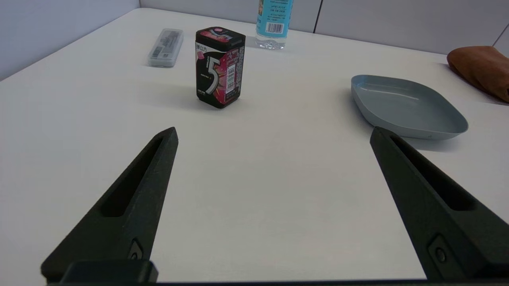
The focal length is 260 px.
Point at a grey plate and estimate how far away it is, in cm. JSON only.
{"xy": [407, 107], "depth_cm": 36.8}
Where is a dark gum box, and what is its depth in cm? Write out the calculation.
Location: (219, 66)
Endpoints: (216, 107), (221, 27)
Size in pixels = √((221 − 216)² + (107 − 27)²) = 80 px
Physical size ≈ 8.9 cm
Distance from the camera = focal length × physical size ÷ size in pixels = 260 × 8.9 ÷ 80 = 28.9 cm
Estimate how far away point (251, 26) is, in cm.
57.4
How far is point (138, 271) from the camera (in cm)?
5.6
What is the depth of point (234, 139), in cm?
27.2
